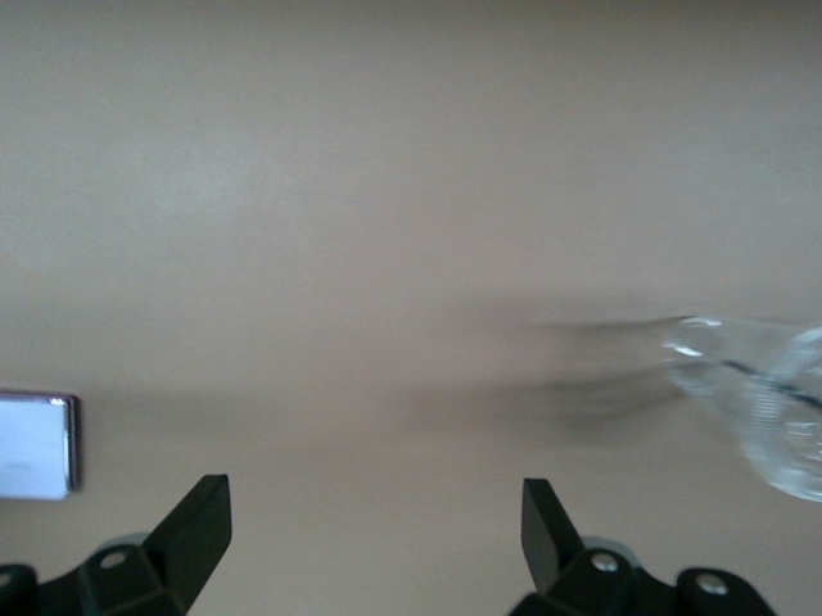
Operator: You're trying to reach the phone. Move left or right?
Robot: left
Operator: How far forward must the end effector still travel before its fingertips draw level with the phone?
Robot: around 233 mm
